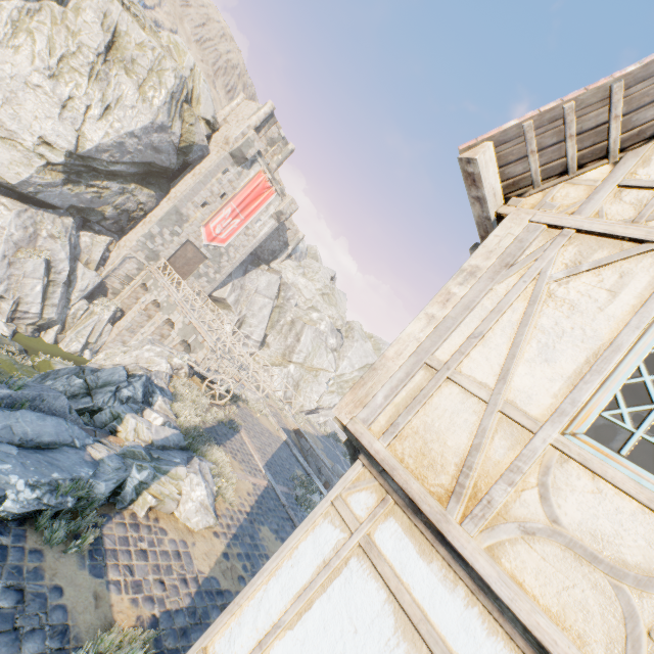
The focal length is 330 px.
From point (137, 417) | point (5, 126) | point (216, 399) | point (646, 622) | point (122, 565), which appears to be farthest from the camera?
point (5, 126)

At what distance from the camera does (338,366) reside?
133ft

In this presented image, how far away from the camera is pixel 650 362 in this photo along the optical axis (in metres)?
2.28

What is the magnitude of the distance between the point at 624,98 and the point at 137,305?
31.0 meters

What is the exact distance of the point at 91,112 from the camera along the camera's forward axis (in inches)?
844

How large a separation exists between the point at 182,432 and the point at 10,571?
503 centimetres

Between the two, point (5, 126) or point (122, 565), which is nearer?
point (122, 565)

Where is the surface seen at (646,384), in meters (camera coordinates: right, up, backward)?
(2.17, -0.39, -2.22)

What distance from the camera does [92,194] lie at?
23953 mm

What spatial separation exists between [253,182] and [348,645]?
33.7 m

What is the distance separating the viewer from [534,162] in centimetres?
356

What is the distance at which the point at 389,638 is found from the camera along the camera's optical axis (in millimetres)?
2328

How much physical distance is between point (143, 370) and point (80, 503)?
547 centimetres

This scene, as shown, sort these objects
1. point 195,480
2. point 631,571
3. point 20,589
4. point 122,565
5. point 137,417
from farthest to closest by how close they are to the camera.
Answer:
1. point 137,417
2. point 195,480
3. point 122,565
4. point 20,589
5. point 631,571

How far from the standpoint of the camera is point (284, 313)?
42.1m

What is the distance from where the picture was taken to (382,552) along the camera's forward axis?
2652 millimetres

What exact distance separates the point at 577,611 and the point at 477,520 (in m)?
0.62

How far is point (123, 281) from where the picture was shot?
93.5 ft

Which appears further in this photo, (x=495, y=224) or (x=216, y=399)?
(x=216, y=399)

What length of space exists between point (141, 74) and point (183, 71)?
15.5 ft

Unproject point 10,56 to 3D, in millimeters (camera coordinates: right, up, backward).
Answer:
(-18407, 15731, -19031)

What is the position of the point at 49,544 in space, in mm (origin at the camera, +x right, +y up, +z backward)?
(-3745, -2931, -4414)

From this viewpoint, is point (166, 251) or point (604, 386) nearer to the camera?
point (604, 386)
